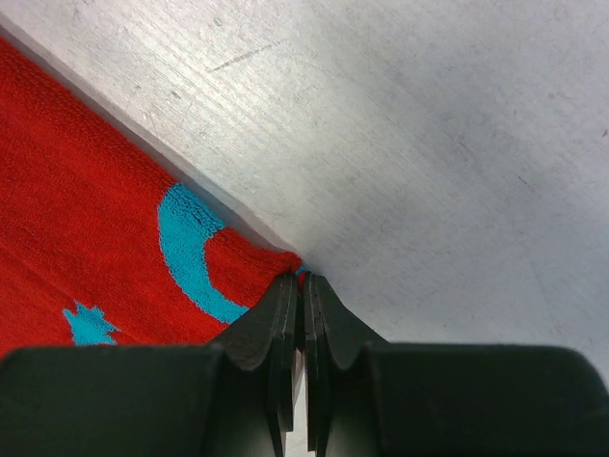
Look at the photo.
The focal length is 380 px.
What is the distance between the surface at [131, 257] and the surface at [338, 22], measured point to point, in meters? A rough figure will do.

0.11 m

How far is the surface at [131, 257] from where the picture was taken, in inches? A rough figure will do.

6 in

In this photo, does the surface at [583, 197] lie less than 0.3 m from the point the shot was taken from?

yes

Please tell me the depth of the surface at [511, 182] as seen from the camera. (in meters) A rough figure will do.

0.12 m

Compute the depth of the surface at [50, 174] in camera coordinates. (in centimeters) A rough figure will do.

14 cm

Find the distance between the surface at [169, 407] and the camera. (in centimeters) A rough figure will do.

3 cm

